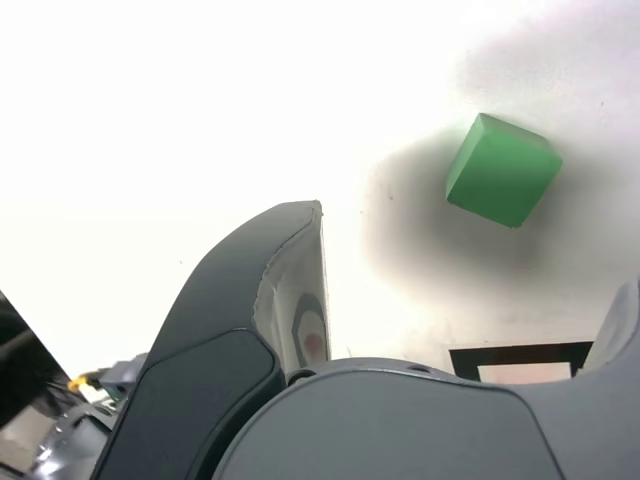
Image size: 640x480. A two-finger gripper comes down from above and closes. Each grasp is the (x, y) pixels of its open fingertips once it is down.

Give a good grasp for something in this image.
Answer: [[428, 134], [567, 184]]

